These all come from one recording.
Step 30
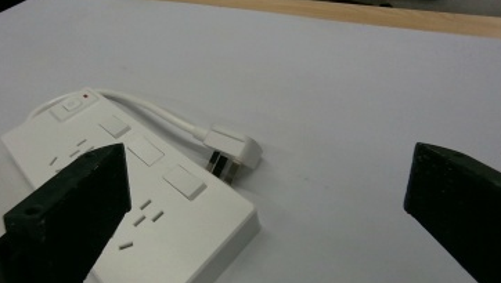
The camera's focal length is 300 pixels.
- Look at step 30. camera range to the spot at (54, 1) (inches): 20.7
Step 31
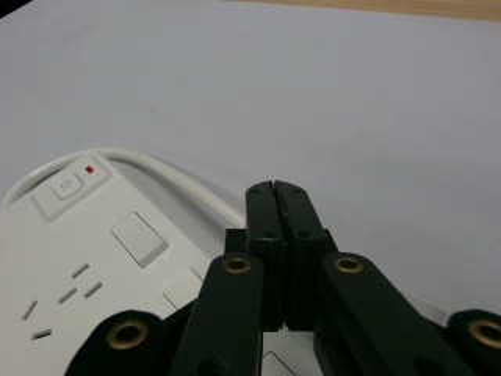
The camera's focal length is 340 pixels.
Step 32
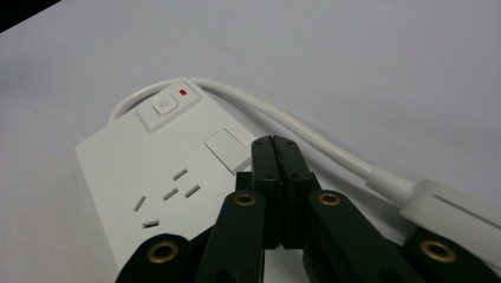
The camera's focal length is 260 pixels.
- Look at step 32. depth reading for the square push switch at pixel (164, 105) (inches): 6.2
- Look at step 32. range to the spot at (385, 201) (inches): 4.9
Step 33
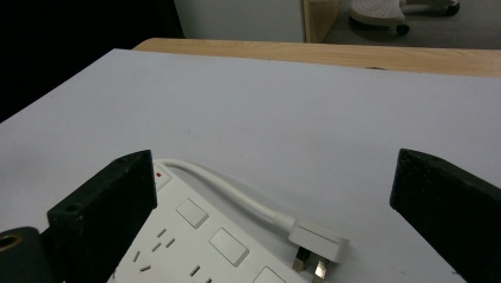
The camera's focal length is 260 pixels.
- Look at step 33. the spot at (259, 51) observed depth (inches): 18.3
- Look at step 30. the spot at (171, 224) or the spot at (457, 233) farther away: spot at (171, 224)
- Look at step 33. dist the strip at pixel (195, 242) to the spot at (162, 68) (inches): 14.2
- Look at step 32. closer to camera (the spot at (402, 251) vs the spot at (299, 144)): spot at (402, 251)
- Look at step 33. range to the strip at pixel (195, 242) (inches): 7.3
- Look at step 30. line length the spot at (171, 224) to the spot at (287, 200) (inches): 3.0
